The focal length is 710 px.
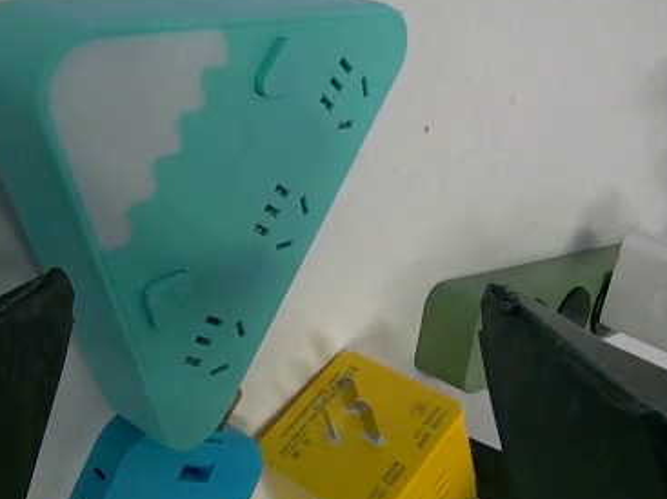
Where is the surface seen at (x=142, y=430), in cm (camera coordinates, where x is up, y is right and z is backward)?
(-5.7, -6.0, -22.3)

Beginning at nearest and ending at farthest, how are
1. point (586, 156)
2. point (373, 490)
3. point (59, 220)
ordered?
point (59, 220)
point (373, 490)
point (586, 156)

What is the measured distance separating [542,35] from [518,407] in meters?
0.261

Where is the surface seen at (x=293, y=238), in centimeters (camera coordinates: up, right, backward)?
(0.4, -1.2, -21.8)

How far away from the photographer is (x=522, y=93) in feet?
1.124

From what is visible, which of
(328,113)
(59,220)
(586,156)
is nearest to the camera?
(59,220)

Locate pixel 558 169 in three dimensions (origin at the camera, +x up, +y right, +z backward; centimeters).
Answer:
(4.4, 12.3, -39.1)

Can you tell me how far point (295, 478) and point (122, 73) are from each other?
175 mm

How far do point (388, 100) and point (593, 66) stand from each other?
166 mm

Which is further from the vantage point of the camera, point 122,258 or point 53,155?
point 122,258

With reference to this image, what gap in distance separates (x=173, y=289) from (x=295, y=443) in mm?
119

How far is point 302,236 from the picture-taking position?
22.2 centimetres

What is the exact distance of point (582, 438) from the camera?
0.098 metres

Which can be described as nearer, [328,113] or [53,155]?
[53,155]

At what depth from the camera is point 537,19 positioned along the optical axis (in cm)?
33.3

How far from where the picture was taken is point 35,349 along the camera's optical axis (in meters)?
0.129

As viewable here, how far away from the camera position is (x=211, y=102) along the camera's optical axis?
0.551 ft

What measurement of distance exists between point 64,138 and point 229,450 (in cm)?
14.7

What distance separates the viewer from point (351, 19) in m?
0.201

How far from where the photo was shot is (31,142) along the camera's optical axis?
142 mm

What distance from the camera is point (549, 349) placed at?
10.9 centimetres

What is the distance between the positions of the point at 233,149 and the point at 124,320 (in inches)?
1.99

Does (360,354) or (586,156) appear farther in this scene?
(586,156)
